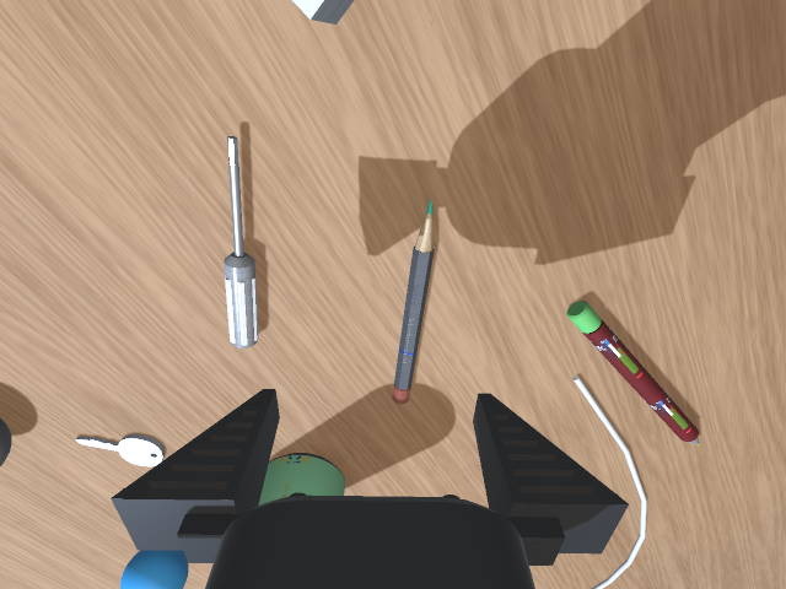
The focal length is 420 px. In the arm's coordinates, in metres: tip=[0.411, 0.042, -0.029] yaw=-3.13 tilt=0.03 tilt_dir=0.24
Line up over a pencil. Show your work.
Pencil: pixel (414, 309)
Where the gripper would land: (383, 304)
Gap right in the picture ≈ 0.014 m
Gap up in the picture ≈ 0.003 m
Picture right, in the arm's axes = (cos(yaw), sin(yaw)) = (cos(-3.13), sin(-3.13)) = (-1.000, -0.012)
Picture up, in the arm's axes = (-sin(yaw), cos(yaw)) = (0.012, -1.000)
Move = gap right × picture right + gap up × picture up = 0.014 × (-1.000, -0.012) + 0.003 × (0.012, -1.000) = (-0.014, -0.003) m
New position = tip + move = (0.411, 0.042) + (-0.014, -0.003) = (0.397, 0.039) m
Length of the move = √((-0.014)² + (-0.003)²) = 0.014 m
Lined up already (within 0.02 m)? 0.014 < 0.02, so yes
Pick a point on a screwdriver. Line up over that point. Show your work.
Screwdriver: pixel (240, 269)
Where the gripper would land: (383, 304)
Gap right in the picture ≈ -0.062 m
Gap up in the picture ≈ 0.023 m
Picture right, in the arm's axes = (cos(yaw), sin(yaw)) = (cos(-3.13), sin(-3.13)) = (-1.000, -0.012)
Picture up, in the arm's axes = (-sin(yaw), cos(yaw)) = (0.012, -1.000)
Move = gap right × picture right + gap up × picture up = -0.062 × (-1.000, -0.012) + 0.023 × (0.012, -1.000) = (0.062, -0.022) m
New position = tip + move = (0.411, 0.042) + (0.062, -0.022) = (0.473, 0.020) m
Length of the move = √(0.062² + (-0.022)²) = 0.066 m
Lined up already (within 0.02 m)? 0.066 ≥ 0.02, so no
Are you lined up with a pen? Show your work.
Pen: pixel (631, 369)
Where the gripper would land: (383, 304)
Gap right in the picture ≈ 0.123 m
Gap up in the picture ≈ -0.025 m
Picture right, in the arm's axes = (cos(yaw), sin(yaw)) = (cos(-3.13), sin(-3.13)) = (-1.000, -0.012)
Picture up, in the arm's axes = (-sin(yaw), cos(yaw)) = (0.012, -1.000)
Move = gap right × picture right + gap up × picture up = 0.123 × (-1.000, -0.012) + (-0.025) × (0.012, -1.000) = (-0.123, 0.024) m
New position = tip + move = (0.411, 0.042) + (-0.123, 0.024) = (0.288, 0.066) m
Length of the move = √((-0.123)² + 0.024²) = 0.125 m
Lined up (within 0.02 m)? 0.125 ≥ 0.02, so no
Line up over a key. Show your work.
Key: pixel (130, 448)
Where the gripper would land: (383, 304)
Gap right in the picture ≈ -0.151 m
Gap up in the picture ≈ -0.110 m
Picture right, in the arm's axes = (cos(yaw), sin(yaw)) = (cos(-3.13), sin(-3.13)) = (-1.000, -0.012)
Picture up, in the arm's axes = (-sin(yaw), cos(yaw)) = (0.012, -1.000)
Move = gap right × picture right + gap up × picture up = -0.151 × (-1.000, -0.012) + (-0.110) × (0.012, -1.000) = (0.150, 0.112) m
New position = tip + move = (0.411, 0.042) + (0.150, 0.112) = (0.561, 0.154) m
Length of the move = √(0.150² + 0.112²) = 0.187 m
Lined up already (within 0.02 m)? 0.187 ≥ 0.02, so no
